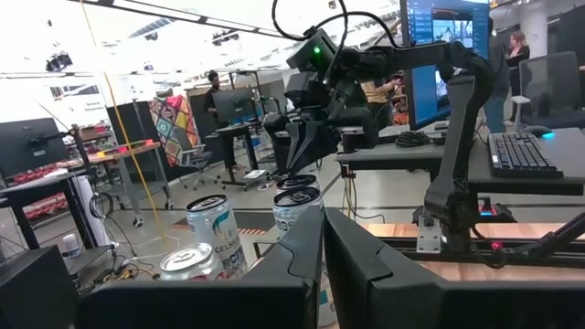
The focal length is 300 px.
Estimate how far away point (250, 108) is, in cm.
438.9
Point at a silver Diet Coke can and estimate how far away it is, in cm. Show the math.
Position in the image: (192, 263)
Edge pixels: (162, 261), (219, 261)
Size in the image = 219 - 162 = 57 px
Physical size: about 6.2 cm
Depth = focal length * physical size / size in the image = 300 * 6.2 / 57 = 32.6 cm
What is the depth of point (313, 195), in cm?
32.0
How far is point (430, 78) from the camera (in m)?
0.925
